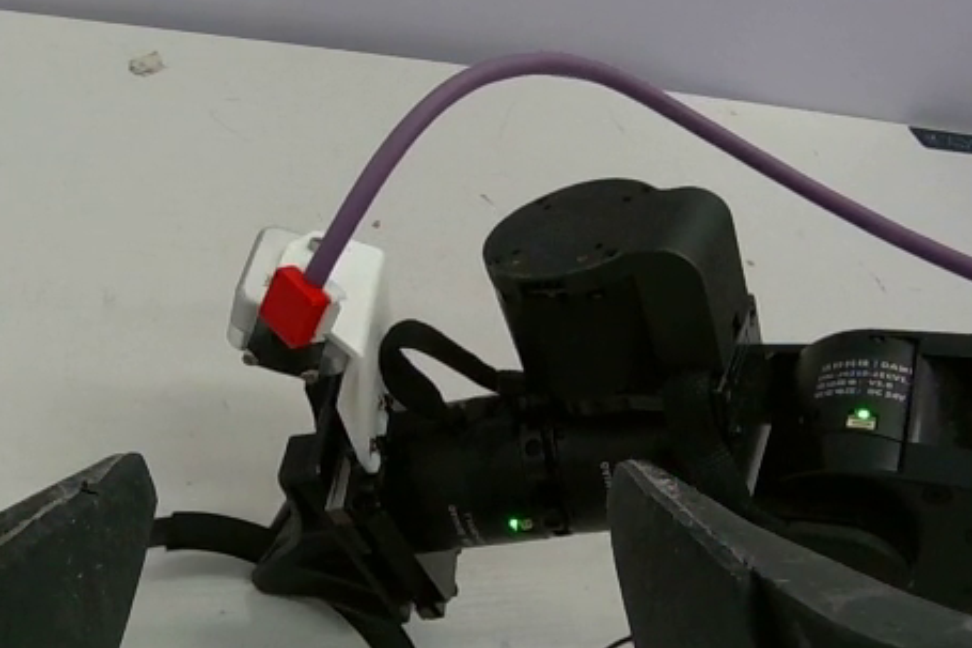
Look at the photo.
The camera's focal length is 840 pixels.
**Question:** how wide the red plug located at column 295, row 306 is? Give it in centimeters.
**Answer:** Around 2 cm

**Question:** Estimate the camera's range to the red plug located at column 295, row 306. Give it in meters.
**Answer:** Around 0.25 m

